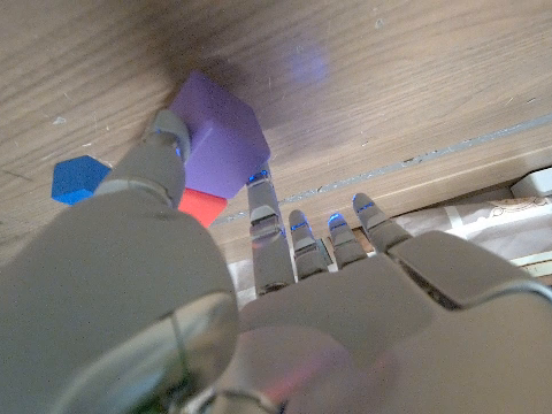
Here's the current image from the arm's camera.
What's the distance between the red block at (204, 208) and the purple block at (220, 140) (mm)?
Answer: 44mm
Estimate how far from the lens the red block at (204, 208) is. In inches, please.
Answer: 6.3in
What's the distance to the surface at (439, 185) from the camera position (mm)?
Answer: 389mm
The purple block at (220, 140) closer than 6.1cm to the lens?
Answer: no
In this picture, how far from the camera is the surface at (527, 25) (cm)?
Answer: 14.7cm
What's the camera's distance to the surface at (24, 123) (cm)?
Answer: 16.9cm
